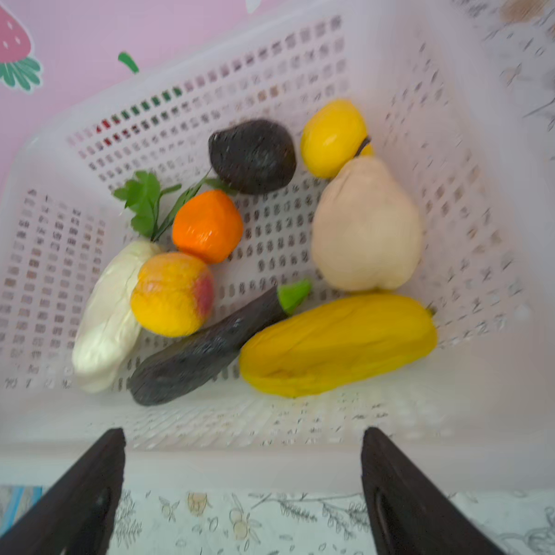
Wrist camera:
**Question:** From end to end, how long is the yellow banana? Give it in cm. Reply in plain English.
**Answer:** About 11.9 cm.

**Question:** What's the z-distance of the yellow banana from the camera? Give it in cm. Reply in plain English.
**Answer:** It's about 18.6 cm away.

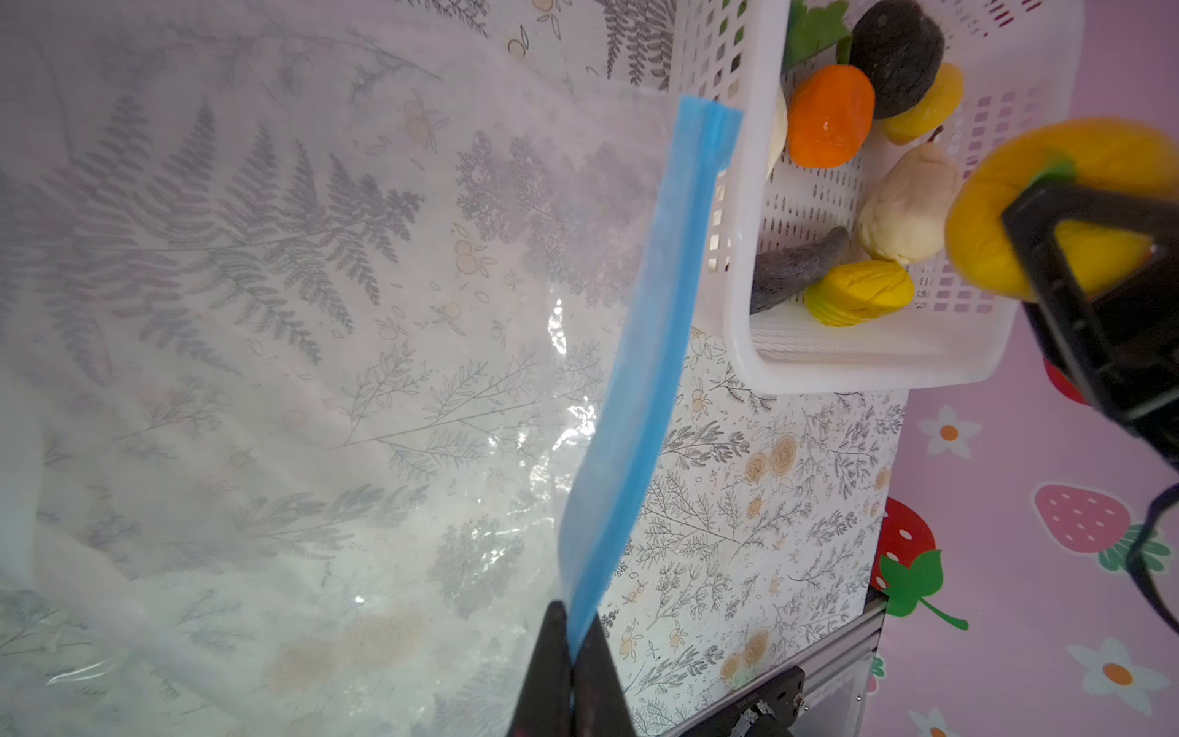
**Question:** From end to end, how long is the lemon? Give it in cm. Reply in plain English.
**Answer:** About 9.4 cm.

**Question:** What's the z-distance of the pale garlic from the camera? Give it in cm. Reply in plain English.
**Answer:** It's about 33.1 cm away.

